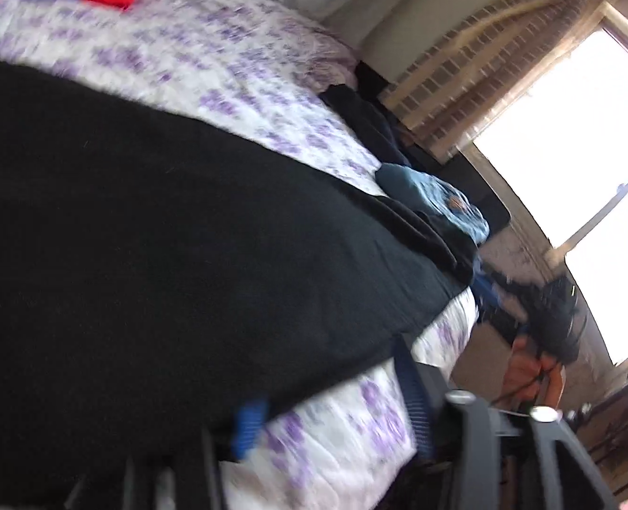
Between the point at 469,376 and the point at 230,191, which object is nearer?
the point at 230,191

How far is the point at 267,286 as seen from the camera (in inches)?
5.62

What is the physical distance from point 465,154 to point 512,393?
2.909 feet

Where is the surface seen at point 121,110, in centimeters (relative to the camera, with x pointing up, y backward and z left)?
(9.4, -14.0, 12.6)

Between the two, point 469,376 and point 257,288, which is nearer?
point 257,288

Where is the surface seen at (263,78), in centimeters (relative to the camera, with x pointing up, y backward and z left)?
(30.0, -42.6, 9.1)

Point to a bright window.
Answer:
[610,186]

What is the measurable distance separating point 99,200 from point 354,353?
0.152 m

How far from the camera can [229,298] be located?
12.3 centimetres

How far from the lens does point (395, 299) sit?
229mm

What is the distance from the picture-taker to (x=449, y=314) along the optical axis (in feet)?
1.006

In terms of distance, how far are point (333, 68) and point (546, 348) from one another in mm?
878

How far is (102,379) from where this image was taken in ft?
0.226

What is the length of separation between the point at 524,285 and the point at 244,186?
318 mm

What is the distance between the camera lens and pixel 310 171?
277mm

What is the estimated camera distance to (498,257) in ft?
2.538

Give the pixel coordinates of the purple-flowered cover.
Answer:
(251, 82)

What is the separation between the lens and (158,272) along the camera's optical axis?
105mm
